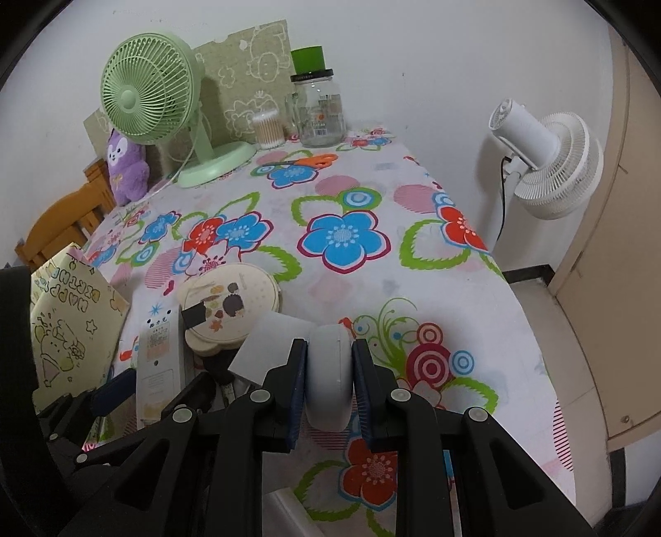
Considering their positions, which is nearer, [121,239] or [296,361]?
[296,361]

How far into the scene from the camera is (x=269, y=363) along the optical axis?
13.0cm

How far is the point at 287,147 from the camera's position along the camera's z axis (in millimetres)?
436

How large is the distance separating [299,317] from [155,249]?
0.240 m

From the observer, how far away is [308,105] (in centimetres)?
34.4

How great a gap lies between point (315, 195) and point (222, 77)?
41.2 cm

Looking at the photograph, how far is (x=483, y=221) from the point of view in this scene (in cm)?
69.8

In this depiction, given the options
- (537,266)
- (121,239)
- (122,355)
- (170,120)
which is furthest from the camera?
(537,266)

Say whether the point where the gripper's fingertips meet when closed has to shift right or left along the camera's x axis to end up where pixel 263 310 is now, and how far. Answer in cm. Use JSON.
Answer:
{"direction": "left", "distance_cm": 4.4}

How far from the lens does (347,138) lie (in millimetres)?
418

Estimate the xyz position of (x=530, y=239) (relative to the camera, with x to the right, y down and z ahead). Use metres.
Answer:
(0.819, -0.177, 0.784)

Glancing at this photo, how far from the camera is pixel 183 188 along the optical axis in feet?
1.326

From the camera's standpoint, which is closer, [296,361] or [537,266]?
[296,361]

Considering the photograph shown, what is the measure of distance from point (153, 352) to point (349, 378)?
14.6cm

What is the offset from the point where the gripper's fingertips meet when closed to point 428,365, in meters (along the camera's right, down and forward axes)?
(0.059, 0.013, 0.009)

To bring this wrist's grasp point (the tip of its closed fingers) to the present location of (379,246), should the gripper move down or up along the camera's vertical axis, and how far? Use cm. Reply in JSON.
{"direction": "up", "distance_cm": 6.7}

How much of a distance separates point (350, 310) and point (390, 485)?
11.5 cm

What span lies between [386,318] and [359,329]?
20 mm

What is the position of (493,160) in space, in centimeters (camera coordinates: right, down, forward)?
(46.0, -34.3, 54.2)

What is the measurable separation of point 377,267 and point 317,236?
0.224ft

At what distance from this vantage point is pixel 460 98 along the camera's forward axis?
427mm

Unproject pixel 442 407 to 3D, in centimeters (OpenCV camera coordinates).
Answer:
(6.3, 6.9, 12.0)

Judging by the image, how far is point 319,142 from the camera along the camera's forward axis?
1.288ft

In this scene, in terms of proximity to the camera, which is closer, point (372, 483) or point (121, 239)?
point (372, 483)

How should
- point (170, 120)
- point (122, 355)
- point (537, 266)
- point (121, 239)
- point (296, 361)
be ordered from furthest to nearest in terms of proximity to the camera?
point (537, 266)
point (121, 239)
point (170, 120)
point (122, 355)
point (296, 361)

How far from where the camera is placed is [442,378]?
0.430 ft

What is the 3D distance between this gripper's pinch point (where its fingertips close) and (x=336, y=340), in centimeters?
2.3
